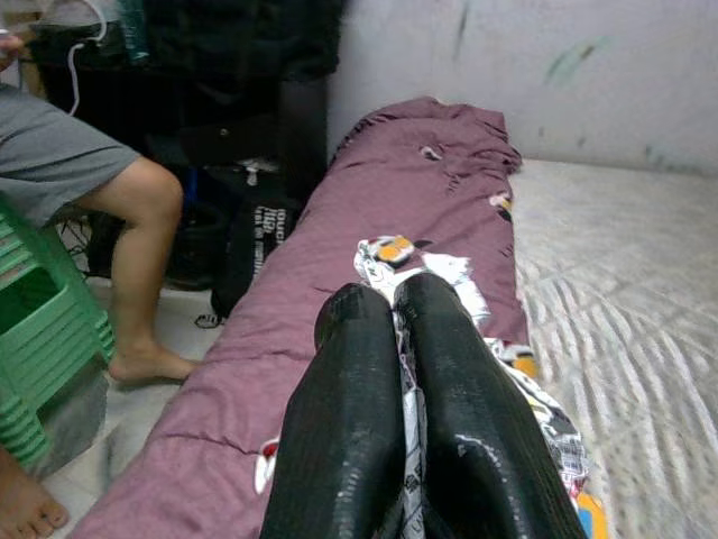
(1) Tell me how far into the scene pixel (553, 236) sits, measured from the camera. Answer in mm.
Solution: Looks like 911 mm.
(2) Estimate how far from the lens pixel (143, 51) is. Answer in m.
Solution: Approximately 1.189 m.
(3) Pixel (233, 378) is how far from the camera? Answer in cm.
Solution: The camera is 54.0 cm from pixel (233, 378).
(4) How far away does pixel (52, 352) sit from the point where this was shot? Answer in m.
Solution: Roughly 0.895 m from the viewpoint.
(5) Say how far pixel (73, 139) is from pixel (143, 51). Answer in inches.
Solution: I'd say 18.4 in.
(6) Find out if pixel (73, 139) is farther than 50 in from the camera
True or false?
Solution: false
